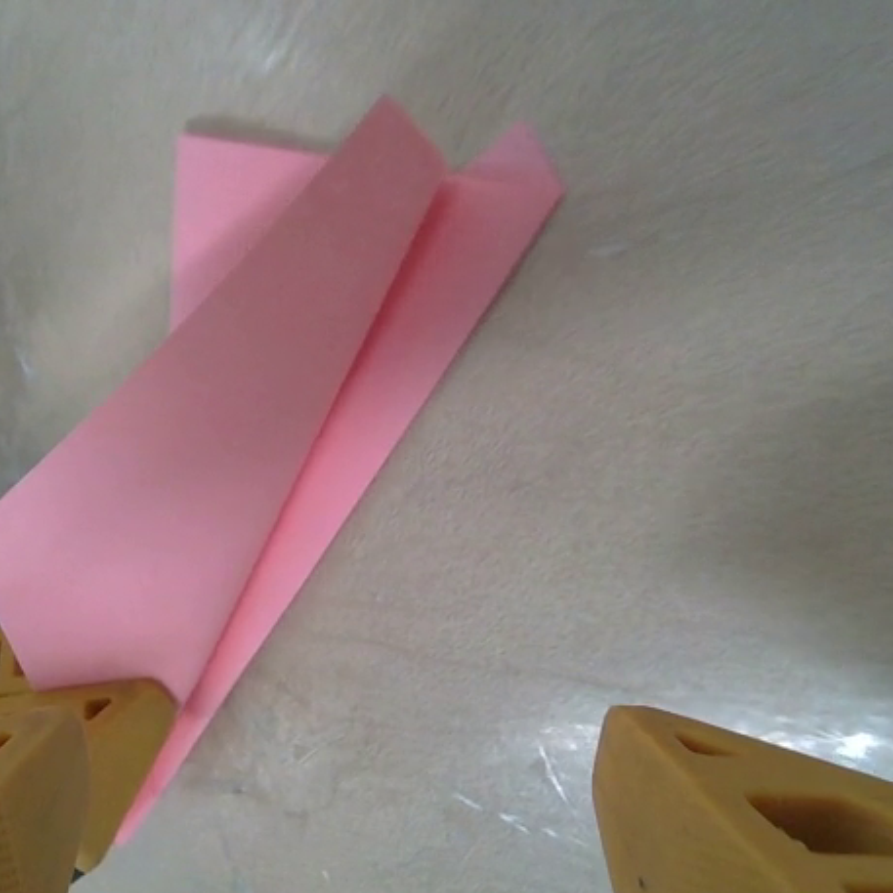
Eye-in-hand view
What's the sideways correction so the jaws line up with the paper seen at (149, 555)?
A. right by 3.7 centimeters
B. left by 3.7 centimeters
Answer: B.
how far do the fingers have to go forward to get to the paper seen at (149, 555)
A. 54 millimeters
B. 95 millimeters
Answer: A.
